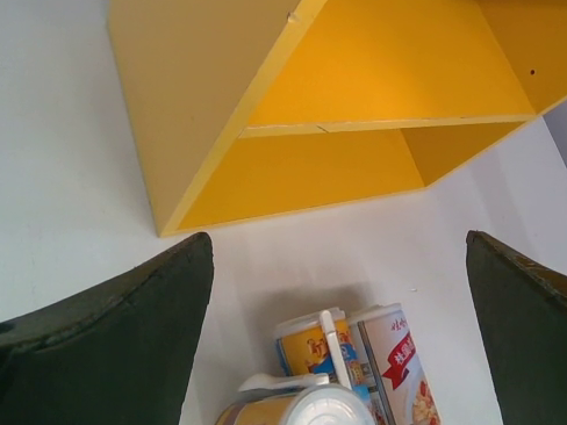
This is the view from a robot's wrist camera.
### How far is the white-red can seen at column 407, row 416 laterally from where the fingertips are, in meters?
0.055 m right or so.

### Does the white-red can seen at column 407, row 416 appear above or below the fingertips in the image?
The white-red can seen at column 407, row 416 appears below the fingertips in the image.

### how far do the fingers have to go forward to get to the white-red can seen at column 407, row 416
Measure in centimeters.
Roughly 1.5 cm.

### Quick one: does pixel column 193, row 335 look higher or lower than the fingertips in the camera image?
In the camera image, pixel column 193, row 335 appears lower than the fingertips.

